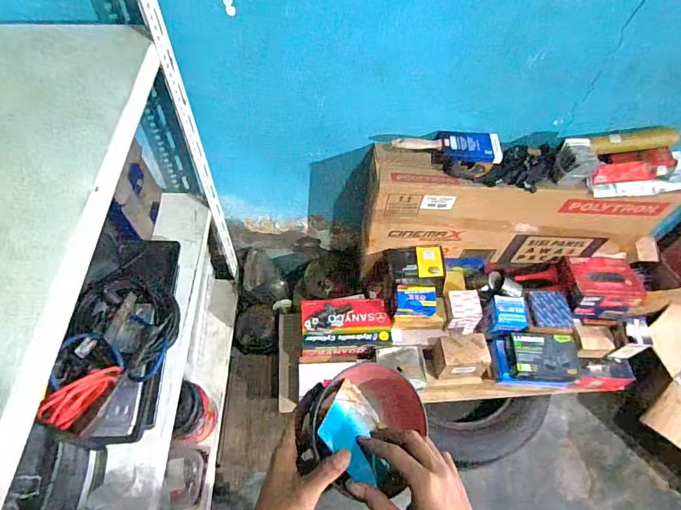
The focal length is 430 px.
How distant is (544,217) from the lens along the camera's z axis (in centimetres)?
121.2

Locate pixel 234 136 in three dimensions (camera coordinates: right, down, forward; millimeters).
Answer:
(-288, -320, 1157)

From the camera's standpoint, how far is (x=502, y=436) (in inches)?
56.24

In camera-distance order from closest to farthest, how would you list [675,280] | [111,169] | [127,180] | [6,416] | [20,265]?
[6,416]
[20,265]
[111,169]
[127,180]
[675,280]

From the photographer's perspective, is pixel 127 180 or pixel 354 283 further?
pixel 354 283

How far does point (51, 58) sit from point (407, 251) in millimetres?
908

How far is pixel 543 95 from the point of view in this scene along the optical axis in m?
1.028

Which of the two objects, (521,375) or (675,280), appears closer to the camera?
(521,375)

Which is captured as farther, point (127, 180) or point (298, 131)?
point (298, 131)

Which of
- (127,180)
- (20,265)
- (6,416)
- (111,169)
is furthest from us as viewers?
(127,180)

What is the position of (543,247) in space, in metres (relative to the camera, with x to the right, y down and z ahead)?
(0.601, -0.022, 1.265)

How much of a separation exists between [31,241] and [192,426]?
745 millimetres

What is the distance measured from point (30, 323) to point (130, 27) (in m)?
0.574

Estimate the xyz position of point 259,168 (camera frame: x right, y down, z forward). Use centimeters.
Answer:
(-23.6, -25.1, 124.0)

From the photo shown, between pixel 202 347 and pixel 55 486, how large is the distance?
0.766 m

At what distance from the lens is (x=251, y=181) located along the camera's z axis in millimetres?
1264

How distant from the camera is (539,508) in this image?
1.378 m

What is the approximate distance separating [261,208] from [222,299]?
0.377 metres

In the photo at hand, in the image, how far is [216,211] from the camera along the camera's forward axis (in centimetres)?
119.8

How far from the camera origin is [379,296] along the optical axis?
4.288 feet

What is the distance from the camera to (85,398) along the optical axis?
818mm

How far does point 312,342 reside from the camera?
1.227 metres

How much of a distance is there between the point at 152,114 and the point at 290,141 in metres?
0.354
